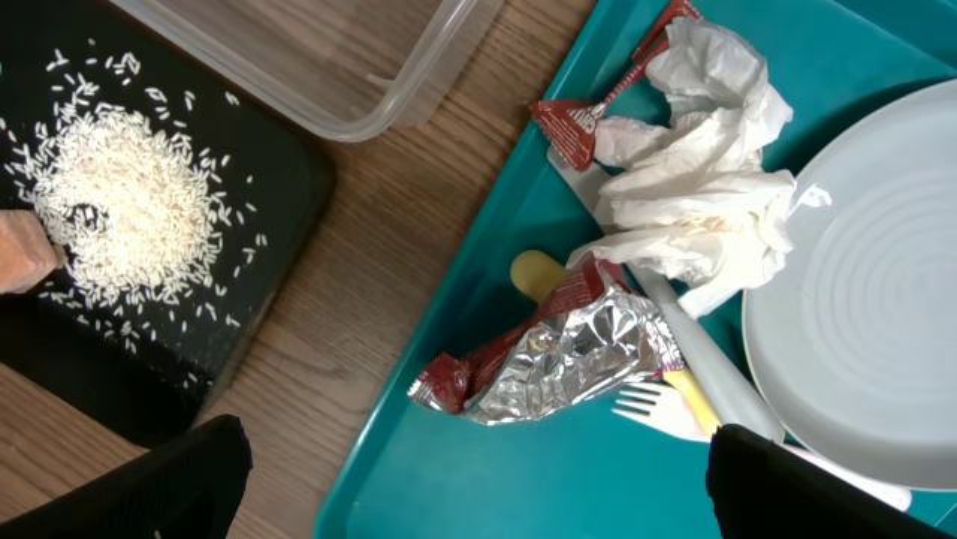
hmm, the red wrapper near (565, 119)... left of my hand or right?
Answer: Right, as far as I can tell.
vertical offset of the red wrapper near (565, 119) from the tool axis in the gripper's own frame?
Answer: Move the gripper 3.9 cm up.
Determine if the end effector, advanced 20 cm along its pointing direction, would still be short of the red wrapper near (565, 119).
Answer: Nope
